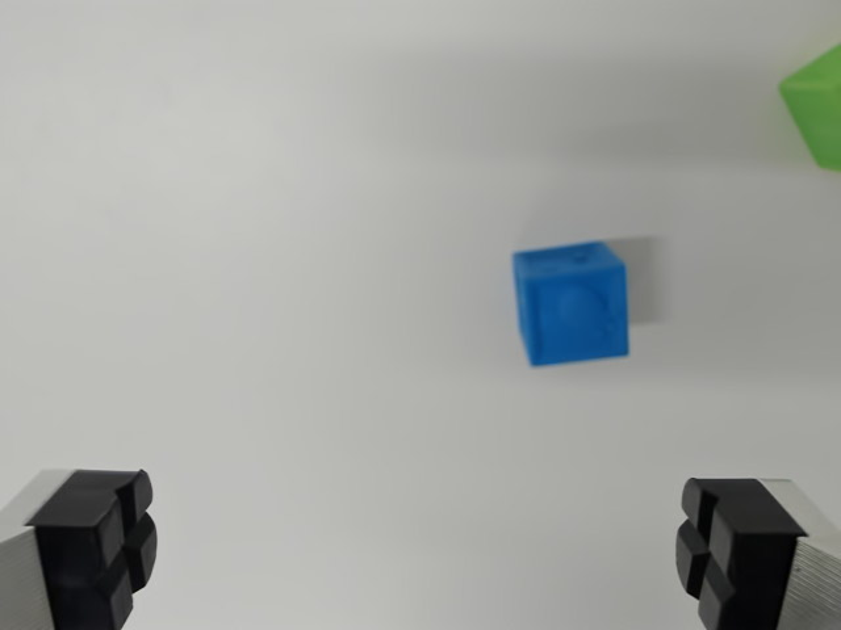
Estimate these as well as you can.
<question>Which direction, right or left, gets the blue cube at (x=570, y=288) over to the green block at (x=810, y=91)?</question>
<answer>right</answer>
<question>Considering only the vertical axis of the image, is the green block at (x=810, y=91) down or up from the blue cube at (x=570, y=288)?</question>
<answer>up</answer>
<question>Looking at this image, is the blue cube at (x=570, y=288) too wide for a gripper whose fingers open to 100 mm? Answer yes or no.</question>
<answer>no</answer>
